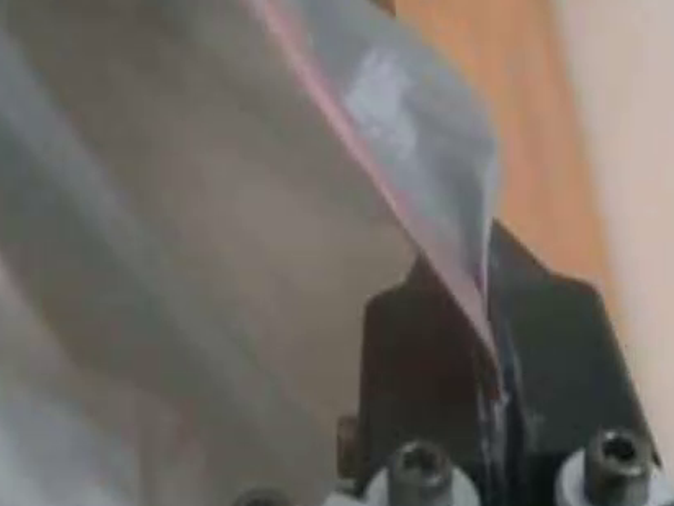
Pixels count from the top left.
How far does the spot at pixel (530, 311) sit from the spot at pixel (663, 384)?
1: 110 centimeters
2: 51 centimeters
2

What's the camera's distance to the spot at pixel (468, 287)?
1: 22 centimeters
2: 12 centimeters
3: 6 centimeters
2

Which object has the greater depth, the spot at pixel (663, 384) or the spot at pixel (530, 311)?
1: the spot at pixel (530, 311)
2: the spot at pixel (663, 384)
2

Distance of the spot at pixel (615, 205) from the lens?
1: 90 centimeters
2: 44 centimeters
3: 128 centimeters
4: 63 centimeters
4

